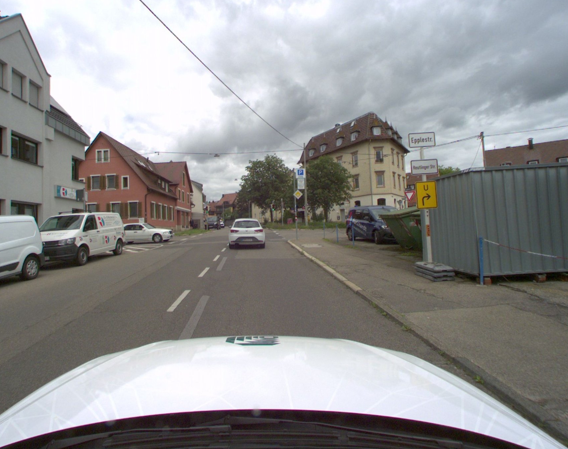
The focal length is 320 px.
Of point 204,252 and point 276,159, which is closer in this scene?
point 204,252

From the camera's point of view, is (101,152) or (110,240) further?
(101,152)

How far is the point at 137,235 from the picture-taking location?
20783mm

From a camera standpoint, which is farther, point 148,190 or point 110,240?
point 148,190

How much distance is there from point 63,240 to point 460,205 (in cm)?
1163

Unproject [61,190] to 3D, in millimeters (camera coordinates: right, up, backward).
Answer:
(-11866, 1785, -15796)

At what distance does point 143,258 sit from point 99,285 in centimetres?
521

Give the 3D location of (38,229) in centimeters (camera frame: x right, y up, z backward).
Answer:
(-736, -15, -884)

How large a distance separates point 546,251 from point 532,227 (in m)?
0.53

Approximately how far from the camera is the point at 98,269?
382 inches

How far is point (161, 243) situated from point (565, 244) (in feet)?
61.7

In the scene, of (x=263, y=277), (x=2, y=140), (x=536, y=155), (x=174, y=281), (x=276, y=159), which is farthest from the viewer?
(x=536, y=155)

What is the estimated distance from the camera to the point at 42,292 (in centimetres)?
653

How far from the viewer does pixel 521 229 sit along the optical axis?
6.71 m

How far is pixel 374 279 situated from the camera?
730cm

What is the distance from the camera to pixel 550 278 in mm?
6822

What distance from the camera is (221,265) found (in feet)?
32.8

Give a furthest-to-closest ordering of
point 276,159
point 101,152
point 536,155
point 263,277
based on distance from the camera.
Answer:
1. point 536,155
2. point 276,159
3. point 101,152
4. point 263,277

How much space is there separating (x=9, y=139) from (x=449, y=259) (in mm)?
16657

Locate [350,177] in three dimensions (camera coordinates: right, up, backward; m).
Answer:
(7.75, 5.54, -39.50)

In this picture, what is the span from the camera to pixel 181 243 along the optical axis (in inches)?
783

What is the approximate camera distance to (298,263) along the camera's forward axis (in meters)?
10.3

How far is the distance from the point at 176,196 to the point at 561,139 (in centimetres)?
6150
